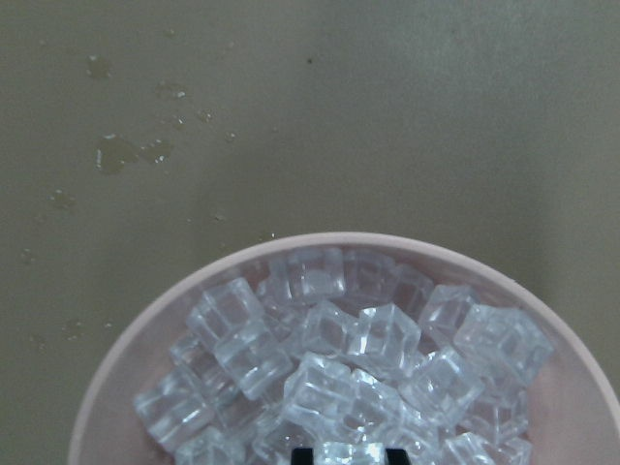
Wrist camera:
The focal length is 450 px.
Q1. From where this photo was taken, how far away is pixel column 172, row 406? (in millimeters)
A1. about 191 mm

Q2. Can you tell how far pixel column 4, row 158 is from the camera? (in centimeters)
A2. about 24.6 cm

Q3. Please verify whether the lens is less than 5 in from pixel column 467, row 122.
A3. nope

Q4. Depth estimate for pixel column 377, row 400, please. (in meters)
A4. about 0.190 m

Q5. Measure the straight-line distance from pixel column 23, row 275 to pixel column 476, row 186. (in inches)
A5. about 10.1 in

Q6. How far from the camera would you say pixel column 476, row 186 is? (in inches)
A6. about 9.4 in

